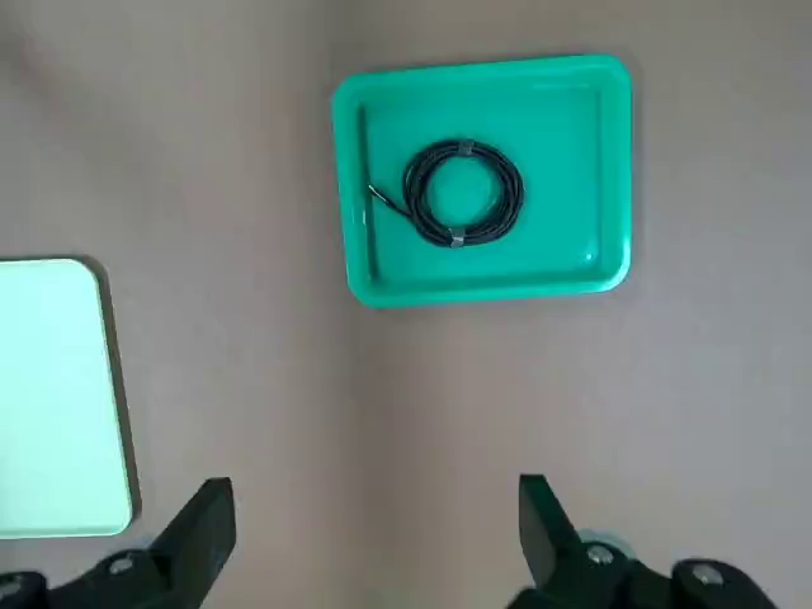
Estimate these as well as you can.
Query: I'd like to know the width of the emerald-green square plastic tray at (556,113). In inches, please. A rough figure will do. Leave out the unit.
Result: 13
